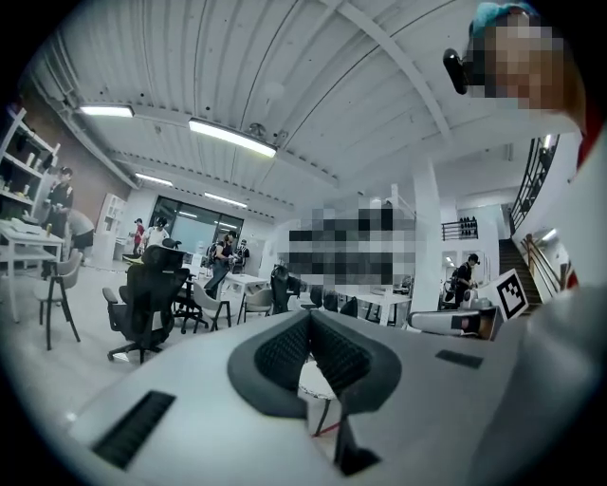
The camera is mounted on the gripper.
Where along the depth axis is the spot at (399, 127), counting from the camera? Answer: 1.28m
Please tell me the depth of the spot at (222, 187) as seen from the camera. Answer: 3.31m
From the camera, how far is the spot at (419, 230)? Answer: 1.24m
the depth at the spot at (225, 186)? Answer: 3.35m
How far into the scene is the spot at (403, 314), counting from the camera? Answer: 2.38m
Range to the spot at (246, 183)? Answer: 3.34m
